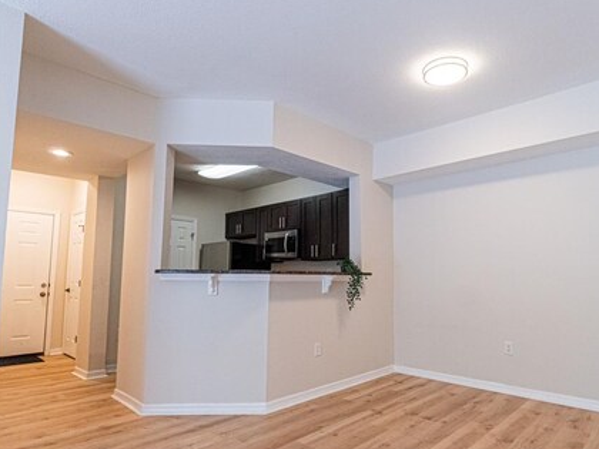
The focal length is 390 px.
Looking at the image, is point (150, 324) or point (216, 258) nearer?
point (150, 324)

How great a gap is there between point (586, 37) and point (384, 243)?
2.62m

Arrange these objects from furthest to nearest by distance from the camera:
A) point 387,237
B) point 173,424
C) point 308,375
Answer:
point 387,237 → point 308,375 → point 173,424

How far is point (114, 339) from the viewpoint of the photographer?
4.61 metres

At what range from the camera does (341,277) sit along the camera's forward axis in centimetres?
375

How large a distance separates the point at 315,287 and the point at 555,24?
8.69 feet

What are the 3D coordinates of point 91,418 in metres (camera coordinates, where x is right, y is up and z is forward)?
(-1.59, -1.51, 3.09)

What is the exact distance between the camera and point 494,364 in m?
3.52

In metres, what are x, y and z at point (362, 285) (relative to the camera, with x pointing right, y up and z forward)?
(0.70, -0.67, 4.09)

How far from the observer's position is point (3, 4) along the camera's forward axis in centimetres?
239

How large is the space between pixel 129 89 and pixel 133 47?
25.2 inches

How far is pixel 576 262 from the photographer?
10.2 ft

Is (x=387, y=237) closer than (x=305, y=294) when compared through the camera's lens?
No

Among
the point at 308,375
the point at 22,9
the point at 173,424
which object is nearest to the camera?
the point at 22,9

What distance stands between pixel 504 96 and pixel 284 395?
315 cm

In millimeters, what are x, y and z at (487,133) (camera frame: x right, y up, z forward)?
(1736, 832, 3475)

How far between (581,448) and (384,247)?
2608 mm

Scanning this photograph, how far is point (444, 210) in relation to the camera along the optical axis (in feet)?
13.5

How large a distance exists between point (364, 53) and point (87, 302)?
3.91 meters

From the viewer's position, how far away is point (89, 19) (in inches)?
99.3

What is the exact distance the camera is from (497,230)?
3665 mm

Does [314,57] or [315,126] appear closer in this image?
[314,57]

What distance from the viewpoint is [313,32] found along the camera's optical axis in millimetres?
2524
